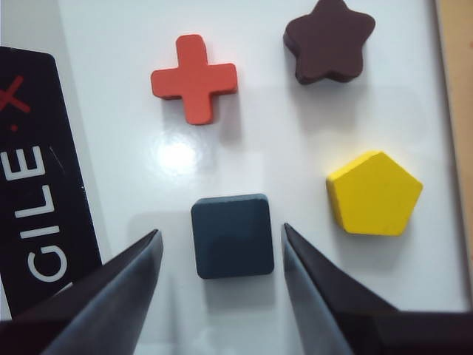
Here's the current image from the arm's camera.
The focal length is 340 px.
From the image, the width of the dark cube at (230, 225) is estimated at 3 cm.
The distance between the lens and the dark cube at (230, 225) is 15 cm.
